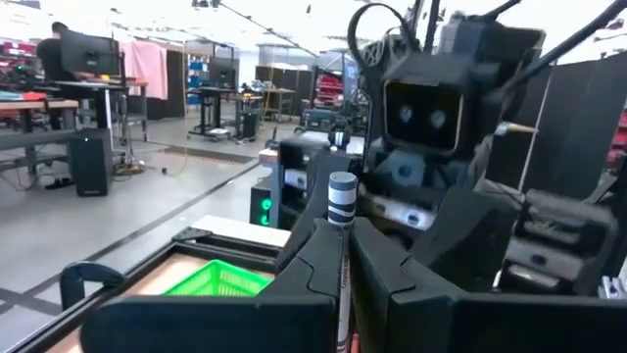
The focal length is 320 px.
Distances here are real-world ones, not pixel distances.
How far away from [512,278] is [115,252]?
2522mm

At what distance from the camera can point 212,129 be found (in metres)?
5.663

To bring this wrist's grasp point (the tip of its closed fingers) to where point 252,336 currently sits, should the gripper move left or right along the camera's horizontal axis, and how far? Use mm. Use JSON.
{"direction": "left", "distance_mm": 17}

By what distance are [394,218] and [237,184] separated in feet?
12.075

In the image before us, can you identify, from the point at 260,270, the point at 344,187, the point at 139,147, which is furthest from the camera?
the point at 139,147

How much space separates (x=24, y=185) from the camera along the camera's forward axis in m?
3.099

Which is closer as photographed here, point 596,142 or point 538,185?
point 596,142

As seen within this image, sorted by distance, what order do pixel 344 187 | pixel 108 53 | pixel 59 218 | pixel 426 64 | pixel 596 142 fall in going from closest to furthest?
pixel 344 187 → pixel 426 64 → pixel 59 218 → pixel 596 142 → pixel 108 53

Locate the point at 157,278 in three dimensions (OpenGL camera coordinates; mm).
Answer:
(-274, -173, -546)

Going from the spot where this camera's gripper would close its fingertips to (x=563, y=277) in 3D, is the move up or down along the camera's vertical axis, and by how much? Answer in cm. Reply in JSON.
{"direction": "down", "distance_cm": 2.7}

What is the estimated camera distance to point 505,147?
382.0 centimetres

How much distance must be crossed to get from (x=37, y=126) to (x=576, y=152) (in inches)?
211.78

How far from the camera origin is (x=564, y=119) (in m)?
3.232

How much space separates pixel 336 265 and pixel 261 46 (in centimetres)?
564.9

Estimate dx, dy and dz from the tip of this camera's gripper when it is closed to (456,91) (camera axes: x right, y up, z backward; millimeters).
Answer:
(60, 63, -48)

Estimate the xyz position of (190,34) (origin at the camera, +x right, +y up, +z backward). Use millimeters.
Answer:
(-2020, 2330, -5090)

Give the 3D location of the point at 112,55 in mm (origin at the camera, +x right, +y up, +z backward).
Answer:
(-2440, 1483, -3766)

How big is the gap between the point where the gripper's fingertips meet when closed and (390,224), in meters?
0.089

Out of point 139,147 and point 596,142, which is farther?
point 139,147

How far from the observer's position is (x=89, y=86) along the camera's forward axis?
11.377 feet

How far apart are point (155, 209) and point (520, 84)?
3.143 metres

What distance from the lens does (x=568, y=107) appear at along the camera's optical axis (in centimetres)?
320.6

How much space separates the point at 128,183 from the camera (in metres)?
3.402

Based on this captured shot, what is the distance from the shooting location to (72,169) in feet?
9.640

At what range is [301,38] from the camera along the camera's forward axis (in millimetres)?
5108

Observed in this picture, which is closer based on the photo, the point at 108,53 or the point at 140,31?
the point at 108,53

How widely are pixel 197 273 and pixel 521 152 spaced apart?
4227 mm
